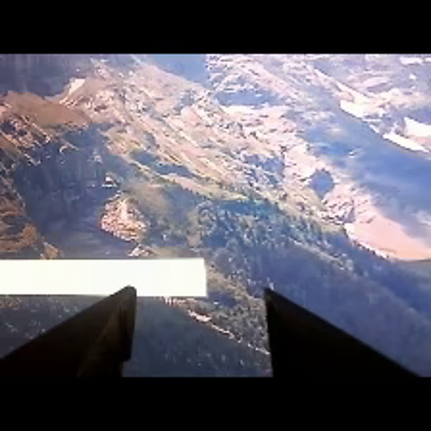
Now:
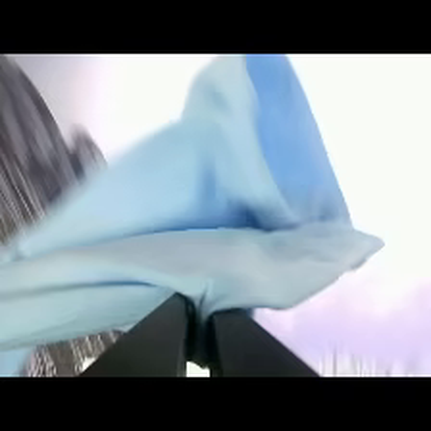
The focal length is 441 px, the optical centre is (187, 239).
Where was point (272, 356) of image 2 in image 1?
on the gripper
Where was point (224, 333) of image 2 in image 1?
on the gripper
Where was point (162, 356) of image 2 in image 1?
on the gripper
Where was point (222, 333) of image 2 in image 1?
on the gripper
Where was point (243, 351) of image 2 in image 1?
on the gripper
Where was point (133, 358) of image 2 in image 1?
on the gripper
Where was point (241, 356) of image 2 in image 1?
on the gripper
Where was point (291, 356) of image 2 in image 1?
on the gripper
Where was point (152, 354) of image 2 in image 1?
on the gripper
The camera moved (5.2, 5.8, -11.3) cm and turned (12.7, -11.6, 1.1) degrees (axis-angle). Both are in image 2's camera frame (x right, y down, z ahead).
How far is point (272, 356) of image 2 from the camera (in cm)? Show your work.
Match in image 1: it moves with the camera, so can't triangulate
Depth: about 10.9 cm
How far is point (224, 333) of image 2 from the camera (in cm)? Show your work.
Match in image 1: it moves with the camera, so can't triangulate
Depth: about 12.6 cm
